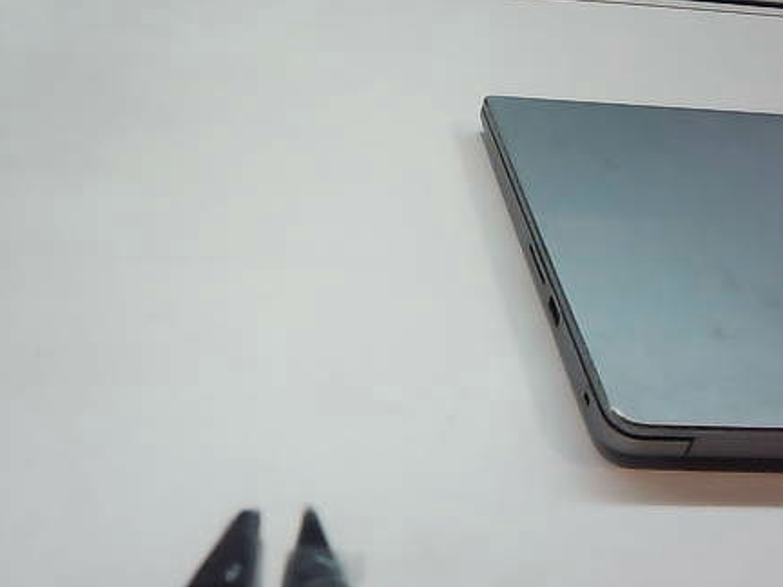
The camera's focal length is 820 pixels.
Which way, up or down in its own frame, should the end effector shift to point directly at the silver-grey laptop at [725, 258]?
down
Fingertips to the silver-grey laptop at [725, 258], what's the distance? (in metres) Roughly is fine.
0.29
